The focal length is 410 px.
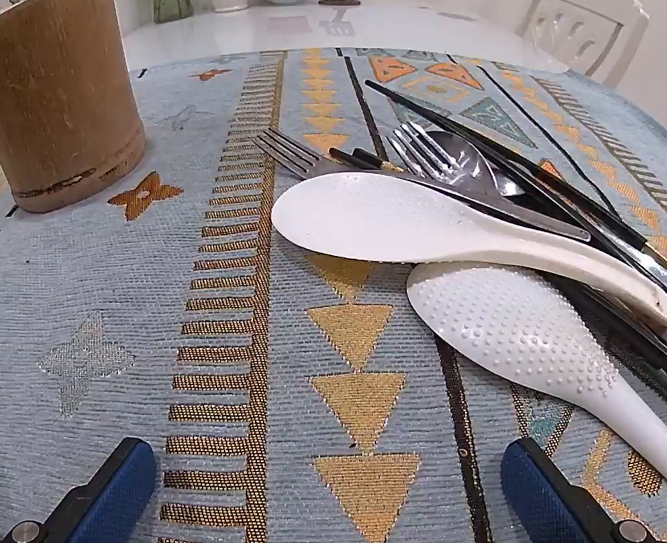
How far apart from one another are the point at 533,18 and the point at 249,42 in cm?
67.2

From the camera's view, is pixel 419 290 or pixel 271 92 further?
pixel 271 92

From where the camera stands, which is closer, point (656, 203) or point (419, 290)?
point (419, 290)

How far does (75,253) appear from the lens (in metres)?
0.168

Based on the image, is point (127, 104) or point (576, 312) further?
point (127, 104)

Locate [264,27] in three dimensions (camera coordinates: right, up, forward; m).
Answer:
(-0.106, 0.400, 0.573)

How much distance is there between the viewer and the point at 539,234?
0.144 m

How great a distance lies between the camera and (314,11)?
0.701 metres

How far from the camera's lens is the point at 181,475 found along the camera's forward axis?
99 mm

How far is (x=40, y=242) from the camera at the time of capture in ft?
0.572

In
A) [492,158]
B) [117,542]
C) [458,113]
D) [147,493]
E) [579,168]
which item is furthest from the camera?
[458,113]

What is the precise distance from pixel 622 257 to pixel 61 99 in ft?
0.921

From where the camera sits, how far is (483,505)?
93mm

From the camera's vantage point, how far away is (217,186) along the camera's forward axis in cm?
20.0

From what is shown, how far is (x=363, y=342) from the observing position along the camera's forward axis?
13.3cm

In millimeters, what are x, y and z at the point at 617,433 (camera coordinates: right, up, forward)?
(98, -51, 106)

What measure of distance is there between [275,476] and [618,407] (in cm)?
11.3

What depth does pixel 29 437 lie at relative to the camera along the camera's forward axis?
0.335 ft

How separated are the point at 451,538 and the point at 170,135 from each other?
26.8 centimetres

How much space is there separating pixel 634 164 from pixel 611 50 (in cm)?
47.3

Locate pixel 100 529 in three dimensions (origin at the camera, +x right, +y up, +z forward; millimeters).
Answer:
(-50, -52, 63)

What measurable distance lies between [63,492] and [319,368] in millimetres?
92

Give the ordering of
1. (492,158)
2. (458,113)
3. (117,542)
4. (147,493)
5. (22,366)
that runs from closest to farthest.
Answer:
1. (117,542)
2. (147,493)
3. (22,366)
4. (492,158)
5. (458,113)
